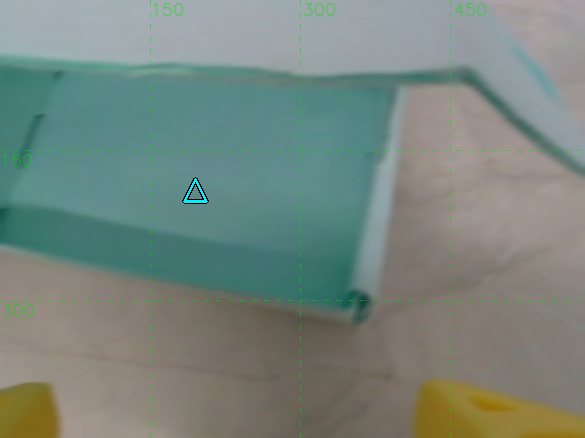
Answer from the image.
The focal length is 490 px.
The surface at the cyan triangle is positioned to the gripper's left.
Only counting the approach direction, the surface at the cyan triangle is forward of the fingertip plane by 0.11 m.
